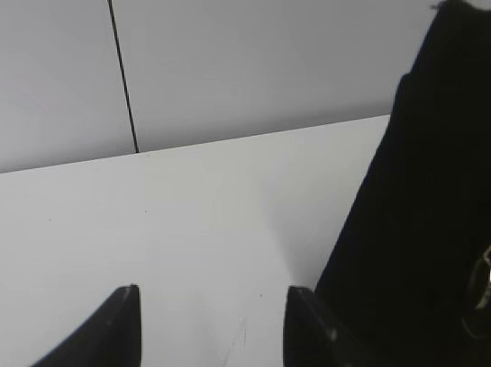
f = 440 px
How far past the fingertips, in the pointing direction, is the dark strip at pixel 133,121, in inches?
approximately 15.4 in

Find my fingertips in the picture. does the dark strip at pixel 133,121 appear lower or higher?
higher

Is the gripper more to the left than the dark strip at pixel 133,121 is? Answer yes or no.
no

